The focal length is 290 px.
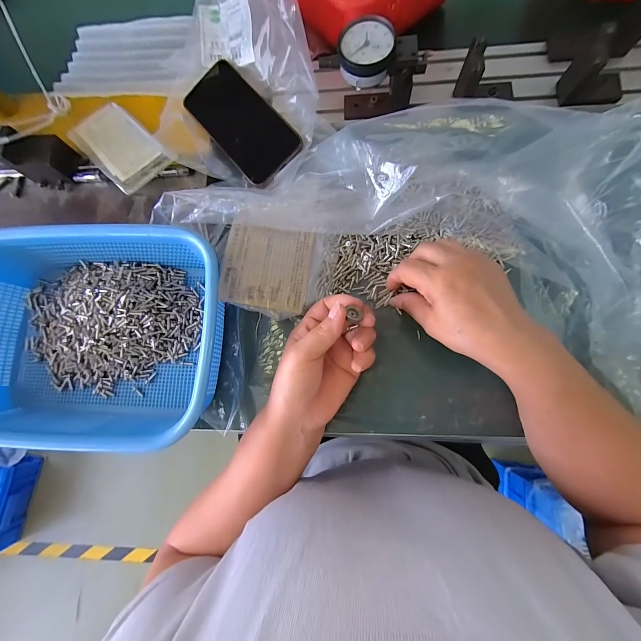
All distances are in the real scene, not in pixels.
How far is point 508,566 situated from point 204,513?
0.862ft

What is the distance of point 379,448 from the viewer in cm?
39.4

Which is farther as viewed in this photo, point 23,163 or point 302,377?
point 23,163

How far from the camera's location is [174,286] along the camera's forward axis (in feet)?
1.10

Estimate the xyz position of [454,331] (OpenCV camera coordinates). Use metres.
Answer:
(0.113, 0.010, 0.244)

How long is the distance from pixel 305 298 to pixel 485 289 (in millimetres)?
168

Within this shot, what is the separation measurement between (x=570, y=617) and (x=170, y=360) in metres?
0.36

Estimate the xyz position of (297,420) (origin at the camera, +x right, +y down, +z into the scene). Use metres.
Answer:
(-0.021, 0.090, 0.260)

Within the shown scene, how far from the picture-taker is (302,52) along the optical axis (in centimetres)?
30.5

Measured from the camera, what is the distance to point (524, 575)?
0.17 meters

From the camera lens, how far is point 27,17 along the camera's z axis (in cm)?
44.7

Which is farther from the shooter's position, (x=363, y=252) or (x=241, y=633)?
(x=363, y=252)

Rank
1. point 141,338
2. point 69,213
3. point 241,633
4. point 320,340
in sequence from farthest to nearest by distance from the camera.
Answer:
point 69,213
point 141,338
point 320,340
point 241,633

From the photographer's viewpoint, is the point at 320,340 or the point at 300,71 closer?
the point at 320,340

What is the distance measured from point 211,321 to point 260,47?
32.0 centimetres

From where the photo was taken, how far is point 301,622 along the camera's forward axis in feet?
0.51

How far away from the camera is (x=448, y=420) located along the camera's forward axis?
0.29m

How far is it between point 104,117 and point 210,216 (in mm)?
226

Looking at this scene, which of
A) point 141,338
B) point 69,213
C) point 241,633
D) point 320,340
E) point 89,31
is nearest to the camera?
point 241,633

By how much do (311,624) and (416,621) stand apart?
5.5cm

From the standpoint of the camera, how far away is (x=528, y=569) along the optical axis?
170mm

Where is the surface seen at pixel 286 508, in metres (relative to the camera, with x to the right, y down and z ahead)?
(-0.028, 0.153, 0.235)

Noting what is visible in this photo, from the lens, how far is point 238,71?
350mm
